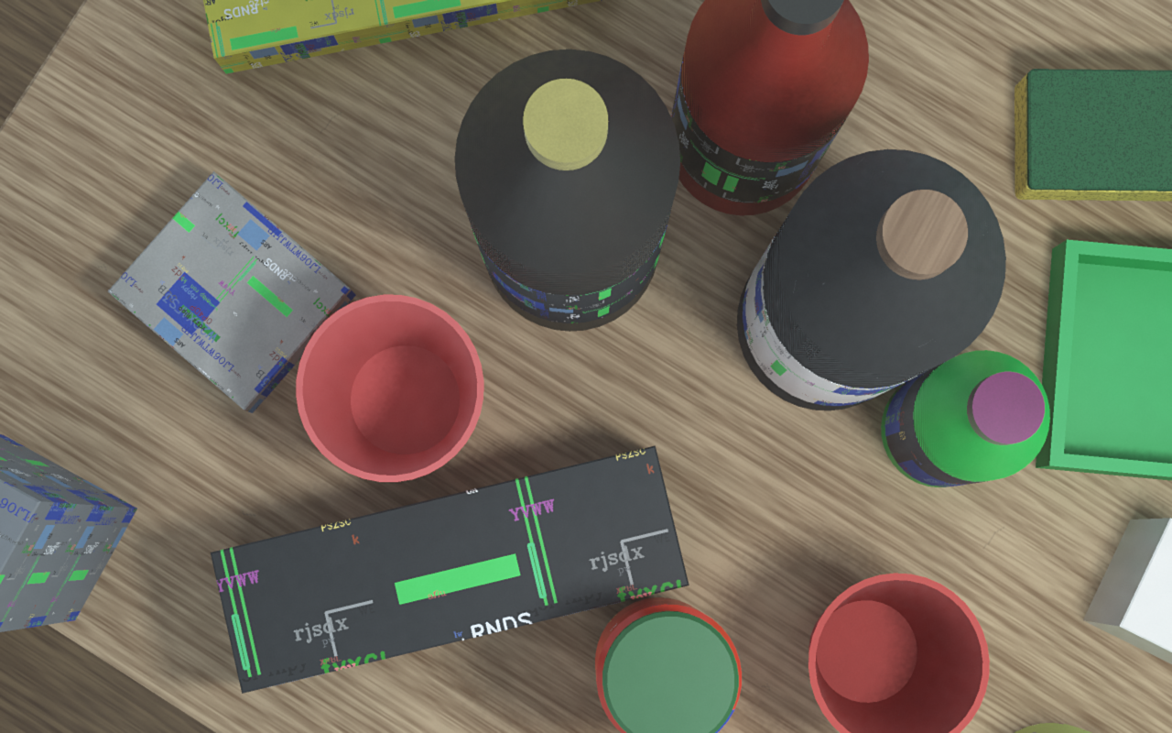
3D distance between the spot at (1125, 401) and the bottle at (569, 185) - 39.4 centimeters
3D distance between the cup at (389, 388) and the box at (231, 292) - 9.0 centimeters
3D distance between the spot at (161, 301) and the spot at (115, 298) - 2.2 centimeters
